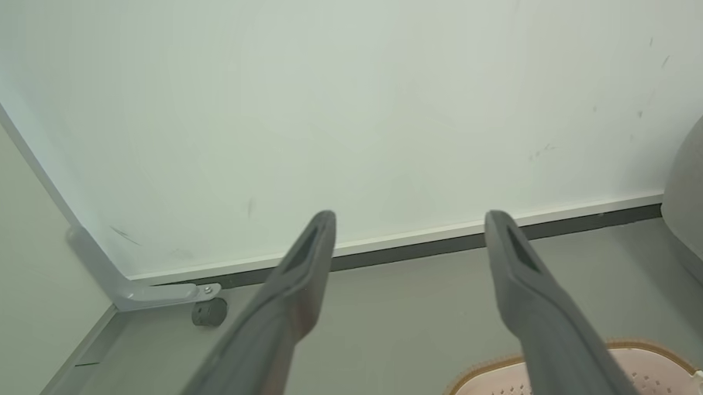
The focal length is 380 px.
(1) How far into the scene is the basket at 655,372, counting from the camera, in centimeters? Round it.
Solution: 38 centimeters
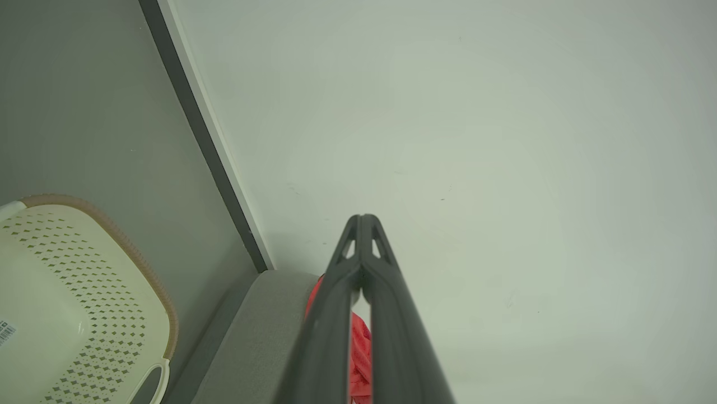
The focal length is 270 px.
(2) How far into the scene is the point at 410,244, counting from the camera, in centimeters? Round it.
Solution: 76 centimeters
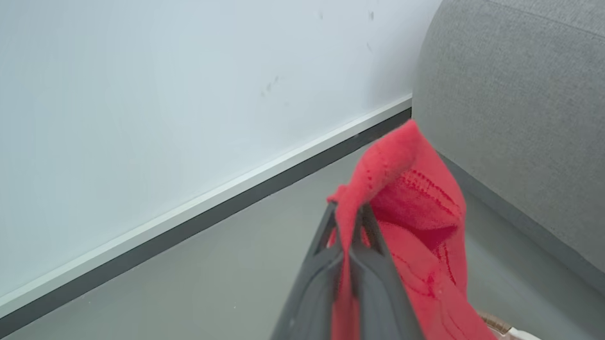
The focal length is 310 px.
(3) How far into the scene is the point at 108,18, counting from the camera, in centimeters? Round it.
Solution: 36 centimeters
